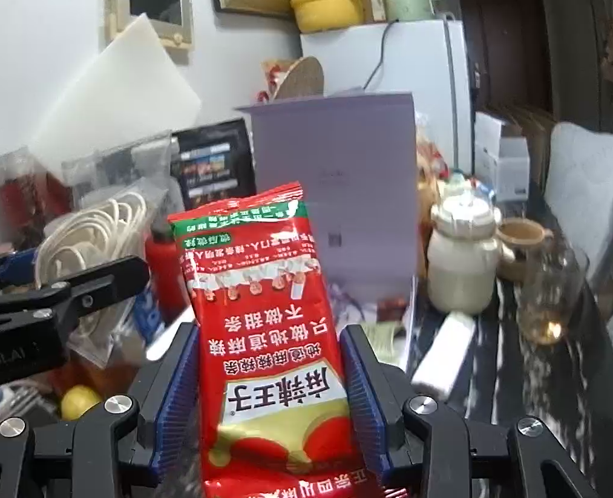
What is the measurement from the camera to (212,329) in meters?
0.114

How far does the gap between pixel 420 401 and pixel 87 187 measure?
1.515ft

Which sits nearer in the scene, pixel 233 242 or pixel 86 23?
pixel 233 242

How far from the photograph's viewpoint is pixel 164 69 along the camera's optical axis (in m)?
0.617

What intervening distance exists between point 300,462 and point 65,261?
156 mm

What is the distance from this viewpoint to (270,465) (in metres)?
0.093

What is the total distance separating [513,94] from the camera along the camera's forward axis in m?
3.128

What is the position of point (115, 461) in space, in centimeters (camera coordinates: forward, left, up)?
(5.6, 3.5, -4.1)

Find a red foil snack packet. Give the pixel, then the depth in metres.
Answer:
(273,341), 0.111 metres

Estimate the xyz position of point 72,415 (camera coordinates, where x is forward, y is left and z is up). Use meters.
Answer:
(0.317, 0.247, -0.185)

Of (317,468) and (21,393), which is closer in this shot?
(317,468)

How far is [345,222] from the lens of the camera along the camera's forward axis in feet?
1.627

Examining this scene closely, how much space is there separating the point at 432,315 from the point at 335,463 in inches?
16.99

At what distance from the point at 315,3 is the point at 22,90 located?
873mm

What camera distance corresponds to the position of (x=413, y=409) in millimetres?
75

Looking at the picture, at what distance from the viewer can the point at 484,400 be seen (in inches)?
13.72

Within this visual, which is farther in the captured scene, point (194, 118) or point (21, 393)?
point (194, 118)

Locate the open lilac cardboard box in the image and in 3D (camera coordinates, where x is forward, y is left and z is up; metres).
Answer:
(339,176), at (0.480, -0.043, 0.093)

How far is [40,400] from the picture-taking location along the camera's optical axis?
369 mm
